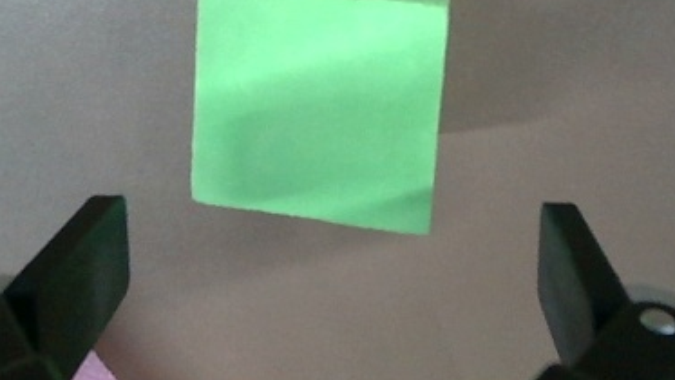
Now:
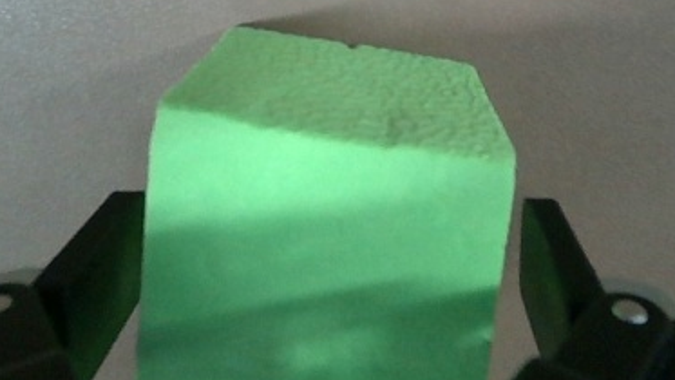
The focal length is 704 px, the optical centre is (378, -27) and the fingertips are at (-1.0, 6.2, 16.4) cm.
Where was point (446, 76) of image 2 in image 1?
out of view
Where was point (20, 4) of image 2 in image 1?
out of view
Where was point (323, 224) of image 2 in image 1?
[314, 58]
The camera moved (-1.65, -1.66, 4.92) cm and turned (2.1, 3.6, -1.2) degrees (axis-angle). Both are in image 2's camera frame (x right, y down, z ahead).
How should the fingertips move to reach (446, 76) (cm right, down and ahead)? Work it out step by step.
In image 1: out of view, so can't triangulate
Estimated depth ≈ 15.6 cm
Right of the camera = (x - centre x) × depth / focal length = (446 - 378) × 15.6 / 704 = 1.5 cm
Down from the camera = (y - centre y) × depth / focal length = (76 - (-27)) × 15.6 / 704 = 2.3 cm
Offset = (right, down, depth) - fingertips = (1.5, 2.3, 15.6) - (-1.0, 6.2, 16.4) = (2.5, -3.9, -0.8) cm
If I closed now, would that point be between the fingertips? no
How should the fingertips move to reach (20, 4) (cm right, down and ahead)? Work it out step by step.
In image 1: out of view, so can't triangulate
Estimated depth ≈ 17.2 cm
Right of the camera = (x - centre x) × depth / focal length = (20 - 378) × 17.2 / 704 = -8.7 cm
Down from the camera = (y - centre y) × depth / focal length = (4 - (-27)) × 17.2 / 704 = 0.8 cm
Offset = (right, down, depth) - fingertips = (-8.7, 0.8, 17.2) - (-1.0, 6.2, 16.4) = (-7.7, -5.4, 0.8) cm
If I closed now, would that point be between the fingertips? no
